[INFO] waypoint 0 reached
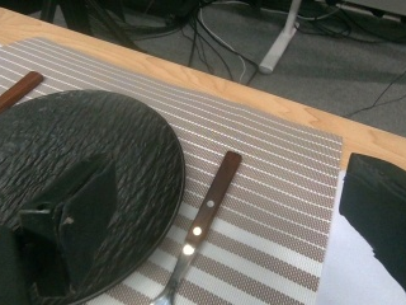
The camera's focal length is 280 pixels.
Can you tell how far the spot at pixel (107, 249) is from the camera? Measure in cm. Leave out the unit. 20.3
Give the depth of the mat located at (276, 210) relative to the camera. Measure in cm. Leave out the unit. 24.3
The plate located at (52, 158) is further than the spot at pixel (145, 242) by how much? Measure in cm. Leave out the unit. 5.1
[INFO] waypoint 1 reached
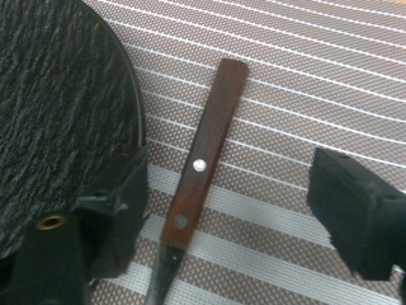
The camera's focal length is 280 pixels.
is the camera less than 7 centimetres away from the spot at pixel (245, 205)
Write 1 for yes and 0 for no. 0
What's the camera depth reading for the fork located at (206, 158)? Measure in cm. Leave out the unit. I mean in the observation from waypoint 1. 12.8
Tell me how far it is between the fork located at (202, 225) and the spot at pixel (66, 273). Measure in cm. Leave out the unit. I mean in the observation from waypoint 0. 16.5
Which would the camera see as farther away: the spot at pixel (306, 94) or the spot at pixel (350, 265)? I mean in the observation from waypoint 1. spot at pixel (306, 94)
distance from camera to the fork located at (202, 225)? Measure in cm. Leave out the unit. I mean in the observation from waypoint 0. 22.5
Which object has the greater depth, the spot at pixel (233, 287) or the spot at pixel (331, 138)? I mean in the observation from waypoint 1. spot at pixel (331, 138)
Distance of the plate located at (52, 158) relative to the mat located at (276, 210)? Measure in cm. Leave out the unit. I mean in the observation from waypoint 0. 20.9
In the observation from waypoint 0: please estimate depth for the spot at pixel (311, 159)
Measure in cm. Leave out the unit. 27.7
